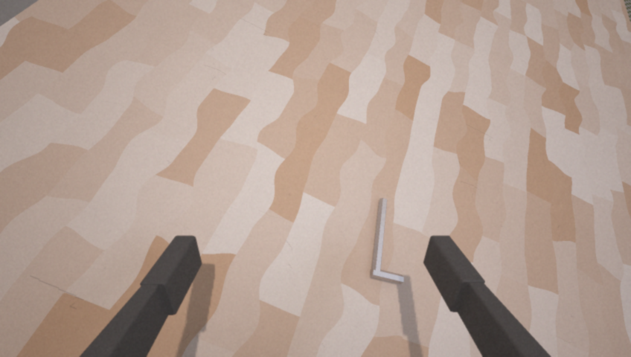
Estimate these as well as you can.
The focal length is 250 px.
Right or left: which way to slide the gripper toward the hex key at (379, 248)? right
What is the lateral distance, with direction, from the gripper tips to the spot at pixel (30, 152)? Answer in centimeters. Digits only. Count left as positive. 14.6
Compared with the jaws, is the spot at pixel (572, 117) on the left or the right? right
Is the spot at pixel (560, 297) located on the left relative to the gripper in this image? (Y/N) N.
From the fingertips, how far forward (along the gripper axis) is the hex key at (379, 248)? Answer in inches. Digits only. 1.2
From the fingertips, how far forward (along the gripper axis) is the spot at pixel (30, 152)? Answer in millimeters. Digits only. 42
